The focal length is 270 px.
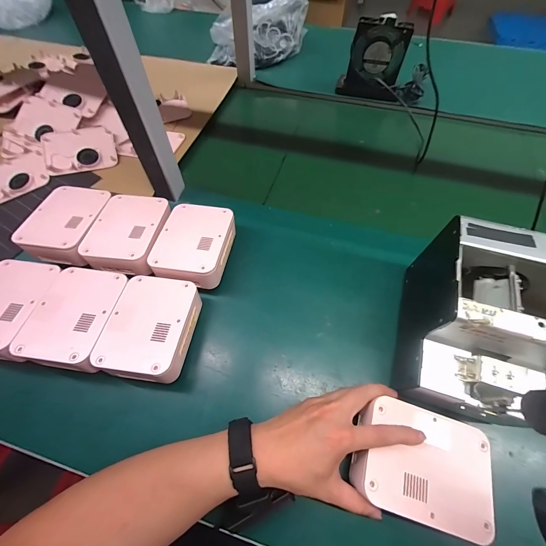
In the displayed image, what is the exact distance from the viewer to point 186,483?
261mm

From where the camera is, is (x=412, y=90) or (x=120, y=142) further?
(x=412, y=90)

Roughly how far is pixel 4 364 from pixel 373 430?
47.3cm

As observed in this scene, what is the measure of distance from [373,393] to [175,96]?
739 mm

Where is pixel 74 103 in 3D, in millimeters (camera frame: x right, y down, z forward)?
(-405, -346, 558)

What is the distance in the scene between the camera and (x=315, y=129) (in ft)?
2.589

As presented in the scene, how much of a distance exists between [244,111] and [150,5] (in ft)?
2.043

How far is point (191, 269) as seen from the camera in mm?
370

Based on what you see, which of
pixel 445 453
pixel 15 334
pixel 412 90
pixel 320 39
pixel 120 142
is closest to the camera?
pixel 445 453

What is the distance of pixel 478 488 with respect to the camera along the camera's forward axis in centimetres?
27.1

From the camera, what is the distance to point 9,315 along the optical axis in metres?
0.353

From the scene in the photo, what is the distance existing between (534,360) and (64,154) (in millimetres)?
786

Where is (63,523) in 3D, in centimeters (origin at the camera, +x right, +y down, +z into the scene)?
(-18.7, 22.2, 24.4)

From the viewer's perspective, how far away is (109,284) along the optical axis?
0.373m

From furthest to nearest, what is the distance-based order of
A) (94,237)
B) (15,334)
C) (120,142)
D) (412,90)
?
(412,90)
(120,142)
(94,237)
(15,334)

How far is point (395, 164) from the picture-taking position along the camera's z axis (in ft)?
1.973

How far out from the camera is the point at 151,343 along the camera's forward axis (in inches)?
13.05

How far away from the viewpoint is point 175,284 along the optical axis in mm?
383

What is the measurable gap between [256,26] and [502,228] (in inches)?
32.94

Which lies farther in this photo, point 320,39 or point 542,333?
point 320,39

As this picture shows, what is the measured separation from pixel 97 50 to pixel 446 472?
0.580 m

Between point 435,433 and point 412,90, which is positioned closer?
point 435,433

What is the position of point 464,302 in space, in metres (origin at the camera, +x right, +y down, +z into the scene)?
(0.176, 0.027, 0.252)
